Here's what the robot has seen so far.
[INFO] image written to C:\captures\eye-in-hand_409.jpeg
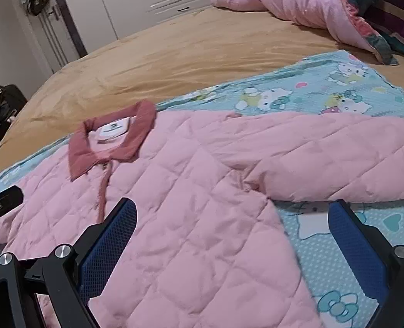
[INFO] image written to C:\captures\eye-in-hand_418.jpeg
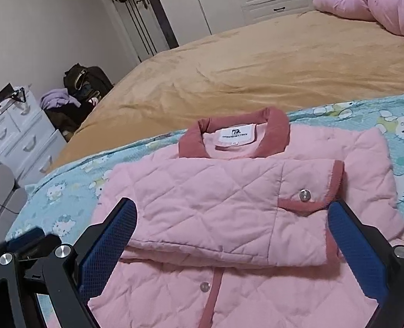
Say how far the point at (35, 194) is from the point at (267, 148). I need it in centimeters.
80.9
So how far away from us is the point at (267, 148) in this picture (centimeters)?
40.6
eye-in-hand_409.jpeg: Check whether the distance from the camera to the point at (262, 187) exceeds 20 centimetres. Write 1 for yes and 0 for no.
1
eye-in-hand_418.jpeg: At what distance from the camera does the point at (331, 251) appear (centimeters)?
21.5
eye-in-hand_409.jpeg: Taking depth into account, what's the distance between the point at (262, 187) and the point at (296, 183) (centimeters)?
4.6
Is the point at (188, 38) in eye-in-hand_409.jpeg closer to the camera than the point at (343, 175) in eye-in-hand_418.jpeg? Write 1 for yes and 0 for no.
0
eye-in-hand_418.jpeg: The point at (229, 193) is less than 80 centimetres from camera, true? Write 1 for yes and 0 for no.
1
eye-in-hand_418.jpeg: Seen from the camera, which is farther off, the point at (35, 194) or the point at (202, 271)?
point at (35, 194)
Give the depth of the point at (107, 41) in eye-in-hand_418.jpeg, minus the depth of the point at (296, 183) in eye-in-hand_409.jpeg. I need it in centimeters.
246.5
